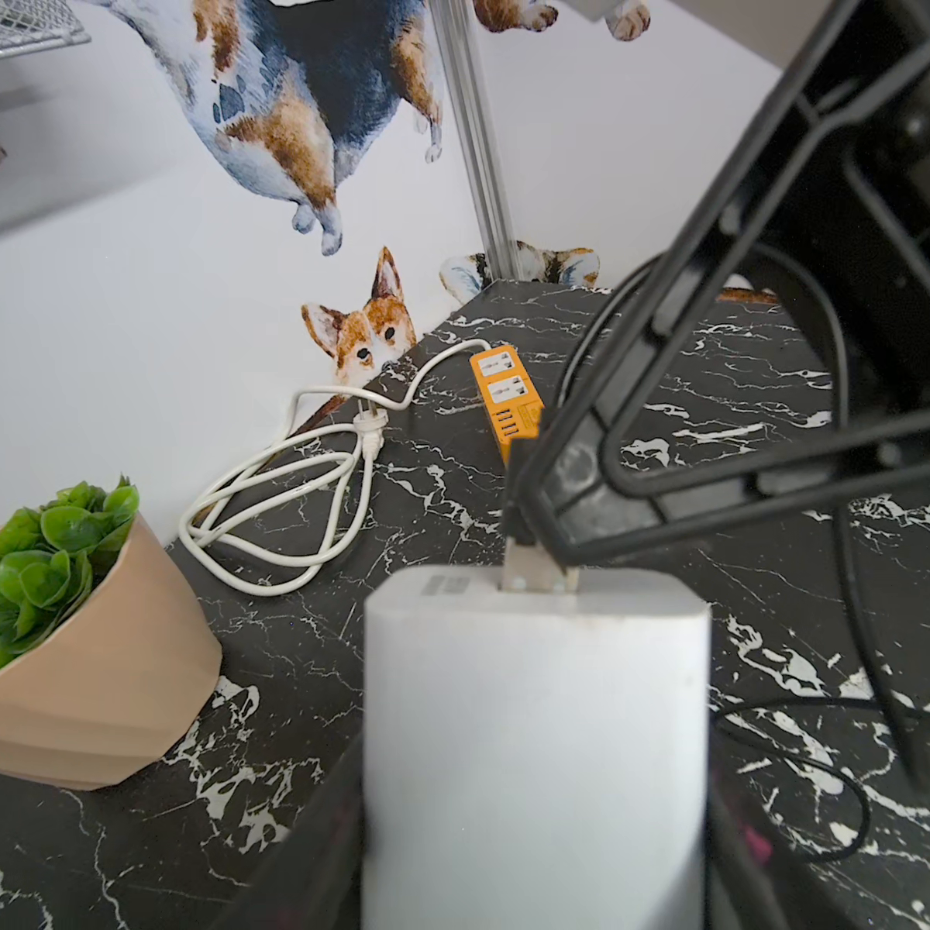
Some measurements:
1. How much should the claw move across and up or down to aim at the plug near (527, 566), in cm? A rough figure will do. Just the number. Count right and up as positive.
(+0, +4)
